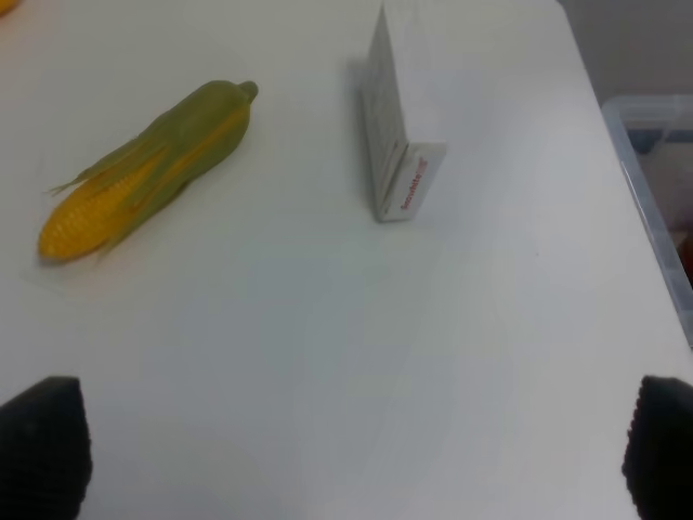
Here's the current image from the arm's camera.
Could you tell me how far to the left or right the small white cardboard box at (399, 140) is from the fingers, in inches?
1.6 inches right.

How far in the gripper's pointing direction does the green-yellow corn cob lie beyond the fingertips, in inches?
13.4 inches.

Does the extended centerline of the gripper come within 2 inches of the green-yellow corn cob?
No.

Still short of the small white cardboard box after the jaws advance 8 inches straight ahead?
Yes.

